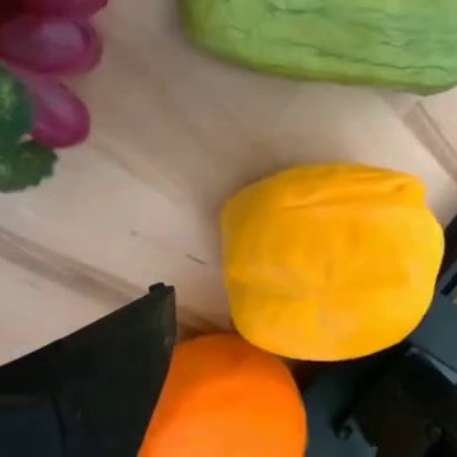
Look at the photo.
Which way — left or right — should the gripper slide to line up with the orange at <227, 400>?
Left.
Would a person carrying the yellow pepper over to the orange at <227, 400> have to move it toward the right or the left side of the photo?
Left.
In the wrist camera image, does the orange at <227, 400> need to be moved right or left to be at the cucumber?
Right.
Which vertical image direction should the gripper follow to line up with the cucumber?
Up.
Down or up in the picture: which way must the orange at <227, 400> go to end up at the cucumber?
Up.
To get the yellow pepper onto the orange at <227, 400>, is the required image direction down or up?
Down.
